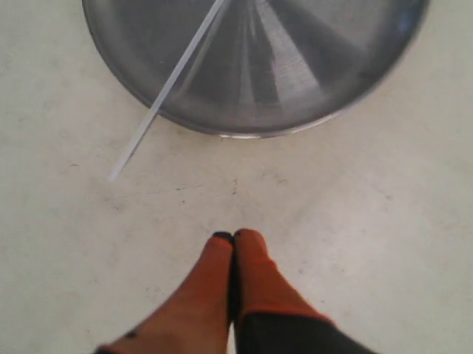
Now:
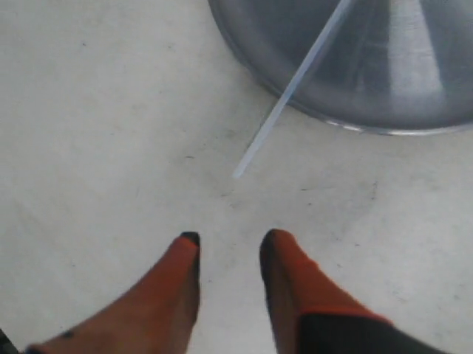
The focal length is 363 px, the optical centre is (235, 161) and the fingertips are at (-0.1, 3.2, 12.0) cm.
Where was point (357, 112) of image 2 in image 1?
[218, 120]
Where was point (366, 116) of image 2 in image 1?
[226, 123]
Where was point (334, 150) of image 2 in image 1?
[203, 153]
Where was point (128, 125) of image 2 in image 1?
[14, 136]
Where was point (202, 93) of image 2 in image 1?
[84, 105]
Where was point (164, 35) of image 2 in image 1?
[48, 52]
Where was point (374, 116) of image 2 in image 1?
[232, 123]
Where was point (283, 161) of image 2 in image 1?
[159, 165]
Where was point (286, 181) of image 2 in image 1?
[162, 182]
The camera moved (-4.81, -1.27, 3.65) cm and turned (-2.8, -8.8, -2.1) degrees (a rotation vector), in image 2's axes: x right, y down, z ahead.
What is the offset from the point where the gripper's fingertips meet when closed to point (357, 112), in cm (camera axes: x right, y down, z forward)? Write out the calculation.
Same point in image 1: (218, 120)
Lens distortion: small
Without the rotation = (218, 120) rotated by (2.8, 8.8, 2.1) degrees = (276, 102)
Shift in x = 276 - 357 = -81 px
Pixels from centre = 276 - 235 = 41 px
Depth = (focal length * move right - pixels from centre * move ahead) / shift = (363 * (-4.81) - 41 * 3.65) / (-81) = (-1746.03 - 149.65) / (-81) = -1895.68 / (-81) = 23.4 cm
Right of the camera = (x - centre x) * depth / focal length = (357 - 235) * 23.4 / 363 = 7.9 cm
Down from the camera = (y - centre y) * depth / focal length = (112 - 161) * 23.4 / 363 = -3.2 cm
Offset = (right, down, depth) - fingertips = (7.9, -3.2, 23.4) - (-0.1, 3.2, 12.0) = (8.0, -6.4, 11.4) cm
Would the fingertips close on that exact spot? no
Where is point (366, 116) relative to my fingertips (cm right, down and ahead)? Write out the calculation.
Same point in image 1: (226, 123)
Lens distortion: small
Without the rotation = (226, 123) rotated by (2.8, 8.8, 2.1) degrees = (284, 105)
Shift in x = 284 - 366 = -82 px
Pixels from centre = 284 - 235 = 49 px
Depth = (focal length * move right - pixels from centre * move ahead) / shift = (363 * (-4.81) - 49 * 3.65) / (-82) = (-1746.03 - 178.85) / (-82) = -1924.88 / (-82) = 23.5 cm
Right of the camera = (x - centre x) * depth / focal length = (366 - 235) * 23.5 / 363 = 8.5 cm
Down from the camera = (y - centre y) * depth / focal length = (116 - 161) * 23.5 / 363 = -2.9 cm
Offset = (right, down, depth) - fingertips = (8.5, -2.9, 23.5) - (-0.1, 3.2, 12.0) = (8.6, -6.1, 11.5) cm
Would the fingertips close on that exact spot? no
